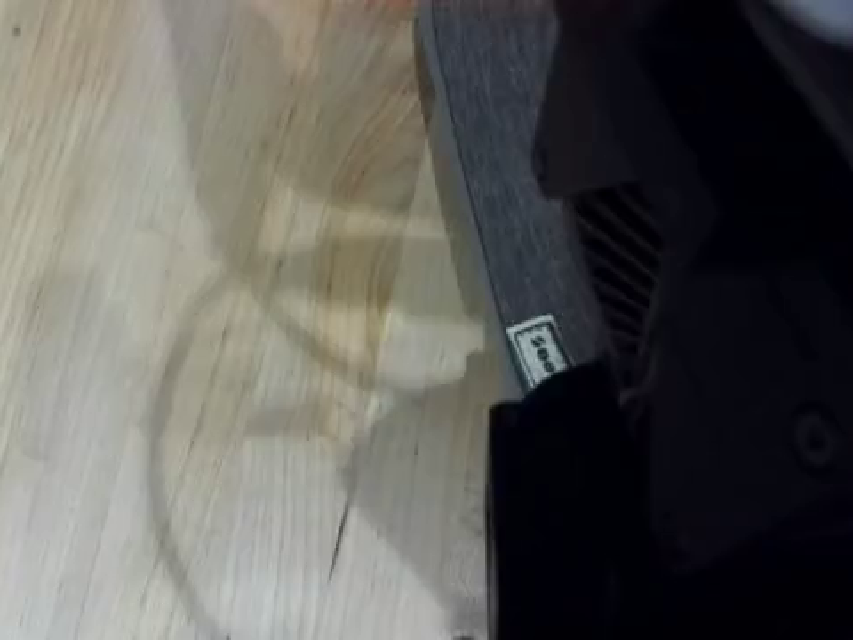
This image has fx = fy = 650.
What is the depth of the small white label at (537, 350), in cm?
22.1
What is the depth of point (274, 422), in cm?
26.1
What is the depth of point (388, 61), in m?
0.273
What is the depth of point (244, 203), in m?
0.268
